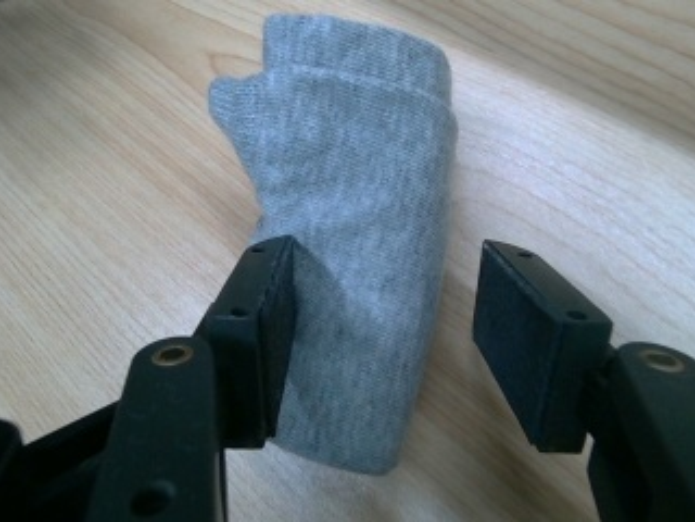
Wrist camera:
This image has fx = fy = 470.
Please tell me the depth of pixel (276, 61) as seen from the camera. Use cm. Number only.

8.5

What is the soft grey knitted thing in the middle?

a folded garment, like a sock or fingerless glove

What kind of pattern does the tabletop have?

It has a light wood grain pattern with fine streaks.

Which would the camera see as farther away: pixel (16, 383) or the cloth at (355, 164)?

pixel (16, 383)

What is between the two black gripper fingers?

the grey knitted item

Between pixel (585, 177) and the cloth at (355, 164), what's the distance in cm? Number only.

6.6

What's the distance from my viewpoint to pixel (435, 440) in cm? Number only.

11.0

